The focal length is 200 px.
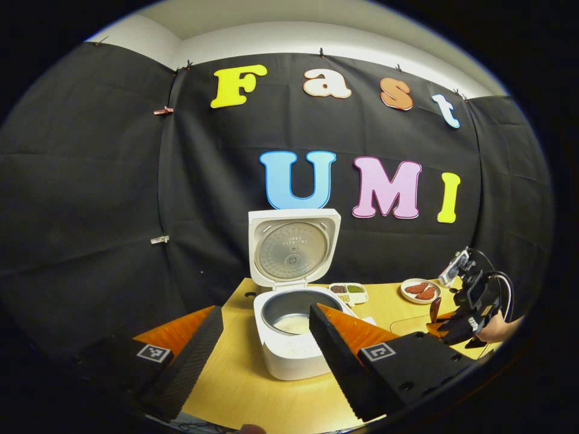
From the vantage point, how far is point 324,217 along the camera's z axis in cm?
47.7

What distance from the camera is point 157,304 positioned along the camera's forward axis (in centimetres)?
67.8

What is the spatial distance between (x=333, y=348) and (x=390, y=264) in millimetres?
877

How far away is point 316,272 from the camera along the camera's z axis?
551 mm

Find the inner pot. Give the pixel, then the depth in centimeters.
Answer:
(291, 313), 51.9 centimeters

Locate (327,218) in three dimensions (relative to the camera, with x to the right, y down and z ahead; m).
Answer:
(0.097, 0.004, 0.478)

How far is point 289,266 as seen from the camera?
525 millimetres

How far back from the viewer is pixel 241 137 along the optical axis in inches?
30.80

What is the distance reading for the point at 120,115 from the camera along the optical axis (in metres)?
0.46

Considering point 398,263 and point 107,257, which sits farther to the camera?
point 398,263

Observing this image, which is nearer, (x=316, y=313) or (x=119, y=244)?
(x=316, y=313)

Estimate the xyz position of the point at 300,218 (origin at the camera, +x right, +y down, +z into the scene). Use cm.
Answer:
(2.7, 0.4, 45.2)

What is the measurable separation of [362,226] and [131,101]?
1255mm

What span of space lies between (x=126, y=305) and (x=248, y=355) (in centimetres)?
58.1

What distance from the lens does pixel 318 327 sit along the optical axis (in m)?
0.12

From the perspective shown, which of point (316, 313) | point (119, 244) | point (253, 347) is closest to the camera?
point (316, 313)

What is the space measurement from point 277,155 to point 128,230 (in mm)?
738

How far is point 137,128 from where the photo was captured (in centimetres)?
56.9
